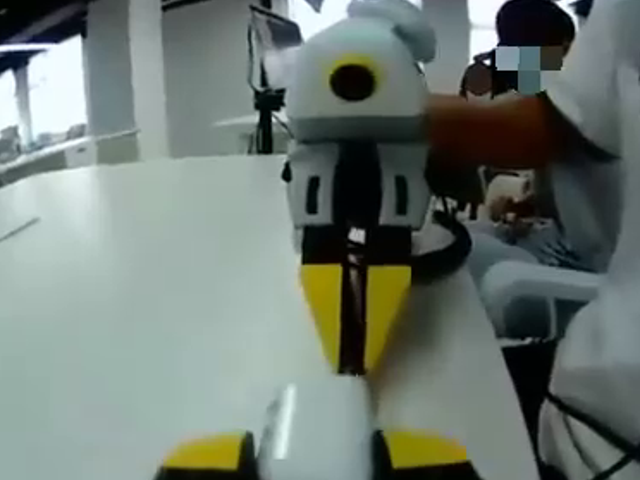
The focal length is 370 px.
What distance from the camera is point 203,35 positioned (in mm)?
4446

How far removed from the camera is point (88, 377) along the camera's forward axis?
16.0 cm

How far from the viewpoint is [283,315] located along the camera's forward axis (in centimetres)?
22.3

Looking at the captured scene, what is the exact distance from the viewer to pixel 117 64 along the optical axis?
3.533 metres

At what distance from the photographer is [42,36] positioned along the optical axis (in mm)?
3612

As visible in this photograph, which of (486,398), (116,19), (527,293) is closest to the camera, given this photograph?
(486,398)

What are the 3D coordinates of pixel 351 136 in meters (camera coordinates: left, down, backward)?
(-0.018, -0.059, -0.200)

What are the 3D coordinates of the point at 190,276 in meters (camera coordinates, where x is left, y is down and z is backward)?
(0.102, 0.028, -0.272)

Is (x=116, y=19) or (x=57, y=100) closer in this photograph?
(x=116, y=19)

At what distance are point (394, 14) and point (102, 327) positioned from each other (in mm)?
264

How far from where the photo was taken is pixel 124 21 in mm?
3321

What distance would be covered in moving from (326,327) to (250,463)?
0.267ft

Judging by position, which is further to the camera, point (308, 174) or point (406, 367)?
point (308, 174)

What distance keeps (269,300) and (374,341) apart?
10.4 centimetres

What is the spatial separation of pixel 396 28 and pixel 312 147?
87 millimetres

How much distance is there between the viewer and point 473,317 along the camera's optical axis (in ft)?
0.709

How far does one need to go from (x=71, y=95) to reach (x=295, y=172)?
5.830m

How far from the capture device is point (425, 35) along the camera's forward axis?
0.177 m

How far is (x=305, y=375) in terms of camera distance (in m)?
0.173

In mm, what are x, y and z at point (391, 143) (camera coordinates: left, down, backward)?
(-41, -56, -202)

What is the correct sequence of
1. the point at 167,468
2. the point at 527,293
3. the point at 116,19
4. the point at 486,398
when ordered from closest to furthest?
the point at 167,468, the point at 486,398, the point at 527,293, the point at 116,19

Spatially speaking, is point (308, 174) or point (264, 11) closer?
point (308, 174)

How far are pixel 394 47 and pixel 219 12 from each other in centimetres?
541.9
